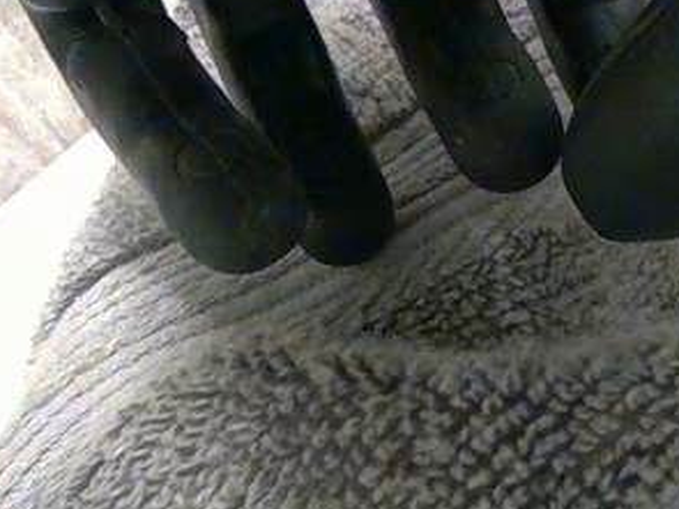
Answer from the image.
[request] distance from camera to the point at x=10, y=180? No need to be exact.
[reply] 0.58 m
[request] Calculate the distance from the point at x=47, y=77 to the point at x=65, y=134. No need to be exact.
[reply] 0.04 m
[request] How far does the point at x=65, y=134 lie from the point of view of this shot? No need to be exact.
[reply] 0.59 m
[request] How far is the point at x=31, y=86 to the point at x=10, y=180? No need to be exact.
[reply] 0.06 m
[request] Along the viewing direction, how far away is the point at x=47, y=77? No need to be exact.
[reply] 0.59 m
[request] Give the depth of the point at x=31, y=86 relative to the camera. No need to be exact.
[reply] 0.58 m
